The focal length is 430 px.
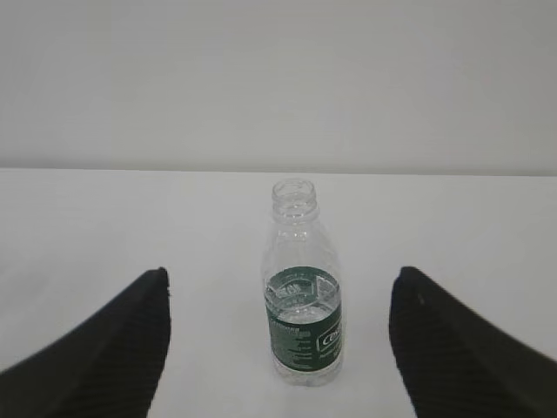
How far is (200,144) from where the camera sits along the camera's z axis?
0.641 m

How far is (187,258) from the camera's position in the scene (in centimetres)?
49.0

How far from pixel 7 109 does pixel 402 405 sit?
0.660 metres

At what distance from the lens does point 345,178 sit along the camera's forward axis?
0.605m

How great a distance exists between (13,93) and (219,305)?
46.2 centimetres

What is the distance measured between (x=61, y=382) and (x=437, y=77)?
1.817 feet

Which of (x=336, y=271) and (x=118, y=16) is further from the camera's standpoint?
(x=118, y=16)

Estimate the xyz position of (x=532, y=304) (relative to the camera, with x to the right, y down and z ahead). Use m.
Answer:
(0.232, 0.102, 0.397)

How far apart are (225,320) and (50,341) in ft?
0.544

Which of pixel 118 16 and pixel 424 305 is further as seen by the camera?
pixel 118 16

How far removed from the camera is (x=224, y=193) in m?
0.596

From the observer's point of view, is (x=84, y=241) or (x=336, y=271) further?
(x=84, y=241)

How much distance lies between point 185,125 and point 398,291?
1.825ft

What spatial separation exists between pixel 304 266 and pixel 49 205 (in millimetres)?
462

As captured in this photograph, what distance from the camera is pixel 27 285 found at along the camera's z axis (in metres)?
0.473

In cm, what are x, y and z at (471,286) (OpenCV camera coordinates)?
(18.7, 9.2, 42.2)

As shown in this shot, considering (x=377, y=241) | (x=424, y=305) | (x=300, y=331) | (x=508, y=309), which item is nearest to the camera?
(x=424, y=305)

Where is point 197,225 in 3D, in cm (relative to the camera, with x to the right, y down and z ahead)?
(-10.4, 4.1, 53.9)

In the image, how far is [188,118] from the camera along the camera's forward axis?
617mm

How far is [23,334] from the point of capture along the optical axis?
16.35 inches

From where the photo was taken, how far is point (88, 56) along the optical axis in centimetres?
57.9

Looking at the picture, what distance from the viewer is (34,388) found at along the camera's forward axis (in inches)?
2.58

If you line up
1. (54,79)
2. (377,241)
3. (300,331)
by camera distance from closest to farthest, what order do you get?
(300,331)
(377,241)
(54,79)
